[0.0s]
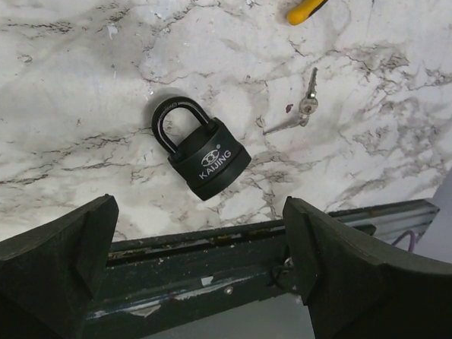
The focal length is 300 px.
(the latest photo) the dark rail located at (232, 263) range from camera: 36.9 cm
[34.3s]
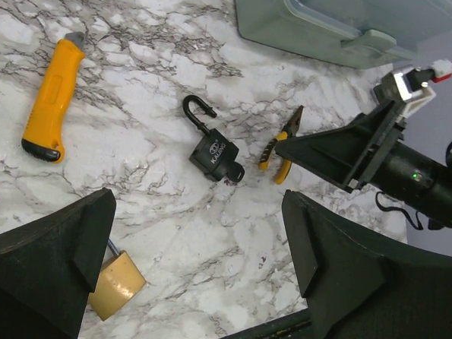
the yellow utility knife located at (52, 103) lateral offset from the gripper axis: 14.7 cm left
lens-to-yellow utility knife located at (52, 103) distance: 28.6 cm
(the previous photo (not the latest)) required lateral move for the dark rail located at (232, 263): right
